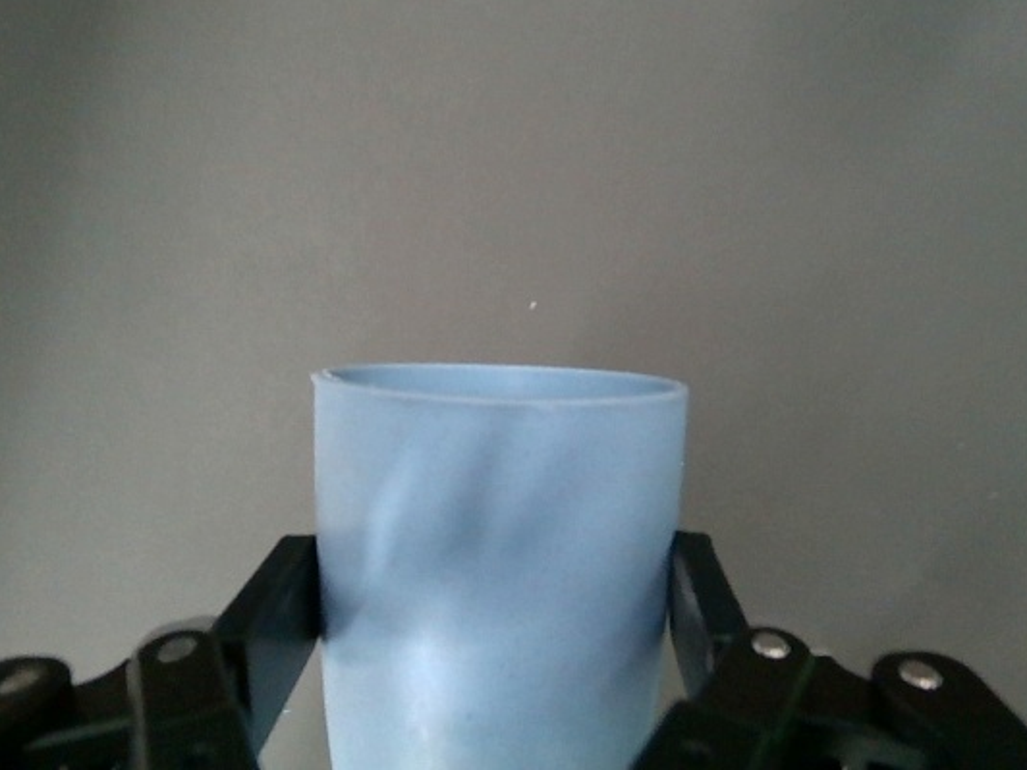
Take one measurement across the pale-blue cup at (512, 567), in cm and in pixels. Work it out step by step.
True size: about 6.6 cm
Edges: (321, 567), (666, 567)
Apparent size = 666 - 321 = 345 px
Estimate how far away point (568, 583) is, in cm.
12.9
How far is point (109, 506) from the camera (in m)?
0.565
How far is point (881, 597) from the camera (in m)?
0.556
